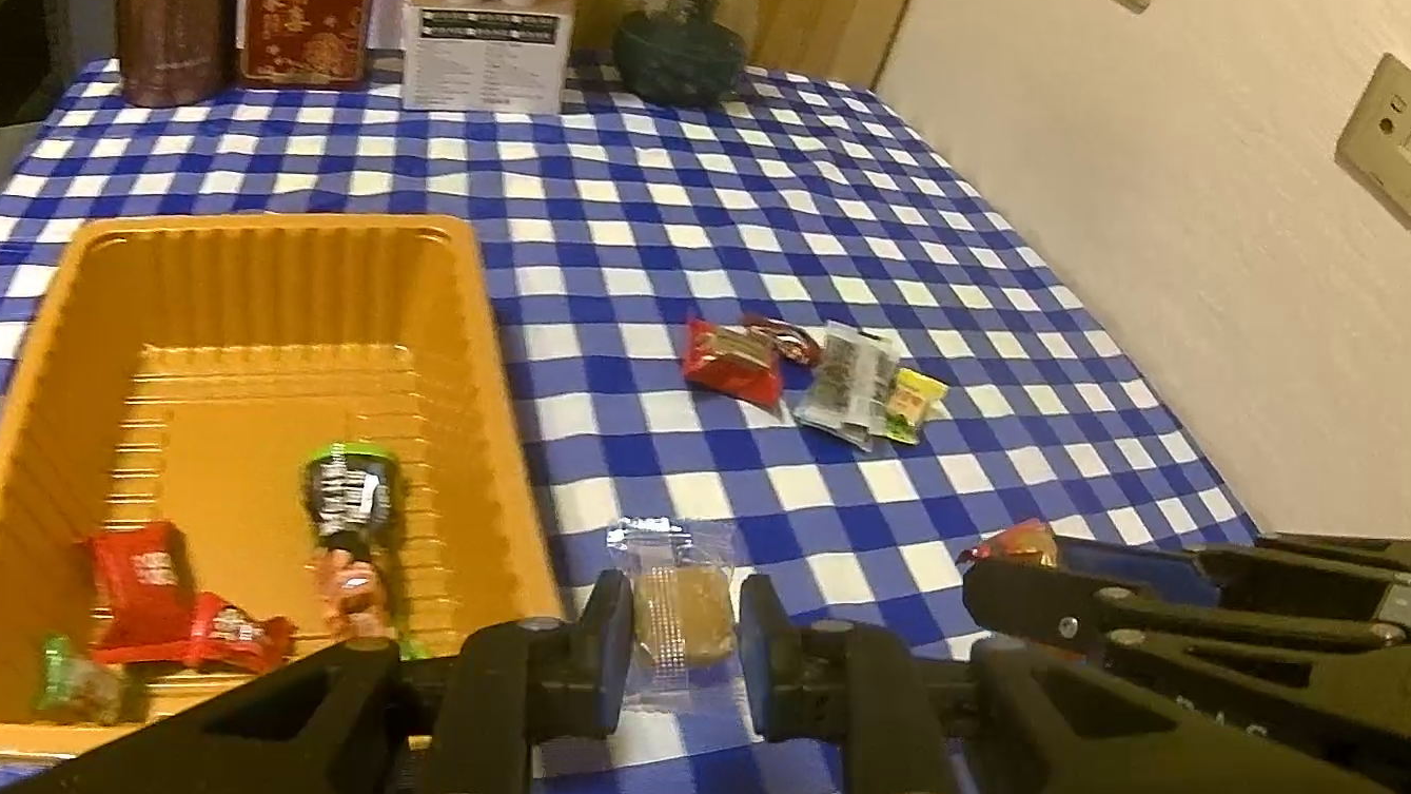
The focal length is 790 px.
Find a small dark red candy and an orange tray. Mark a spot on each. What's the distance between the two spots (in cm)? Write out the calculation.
Small dark red candy: at (737, 362), depth ≈ 41.8 cm
Orange tray: at (197, 356), depth ≈ 35.2 cm
Difference in the image plane ≈ 28.1 cm
Depth difference = 41.8 − 35.2 = 6.6 cm
Total distance = √(difference in the image plane² + depth difference²) = √(28.1² + 6.6²) = 28.9 cm
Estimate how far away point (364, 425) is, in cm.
35.8
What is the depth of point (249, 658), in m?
0.248
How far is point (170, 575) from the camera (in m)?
0.250
